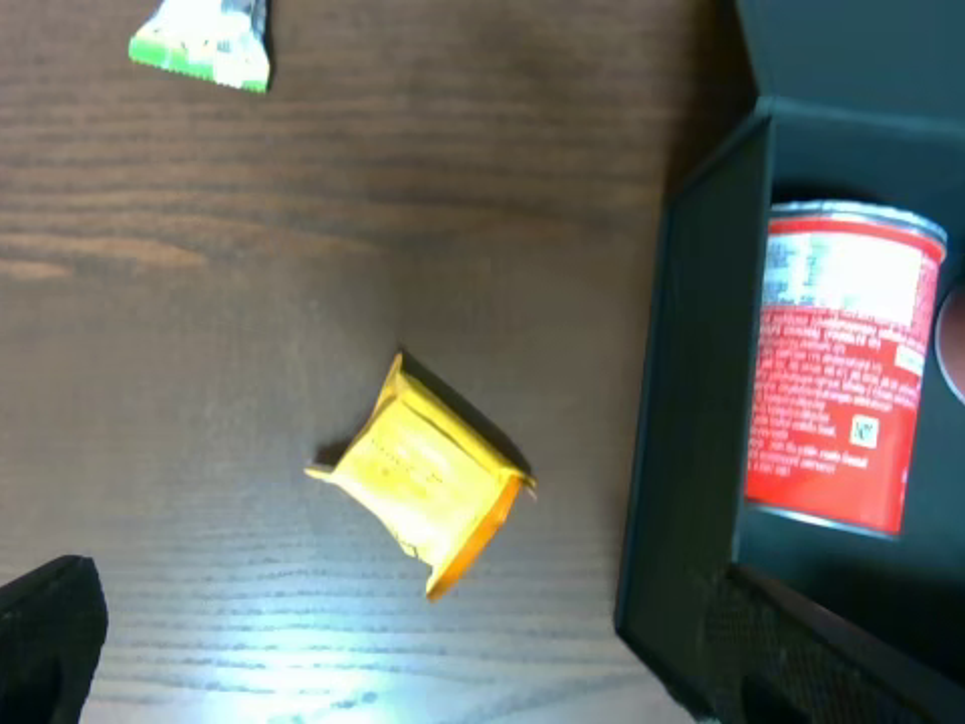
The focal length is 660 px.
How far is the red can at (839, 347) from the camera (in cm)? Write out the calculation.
Actual size ≈ 10.2 cm
Edge pixels: (810, 521), (863, 204)
Apparent size = √((863 - 810)² + (521 - 204)²) = 321 px
Depth = focal length · actual size / apparent size = 660 · 10.2 / 321 = 21.0 cm
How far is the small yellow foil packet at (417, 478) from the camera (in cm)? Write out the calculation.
Actual size ≈ 6.2 cm
Edge pixels: (364, 429), (486, 543)
Apparent size = √((486 - 364)² + (543 - 429)²) = 167 px
Depth = focal length · actual size / apparent size = 660 · 6.2 / 167 = 24.5 cm
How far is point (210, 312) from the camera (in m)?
0.279
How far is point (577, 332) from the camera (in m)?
0.274
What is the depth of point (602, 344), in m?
0.273
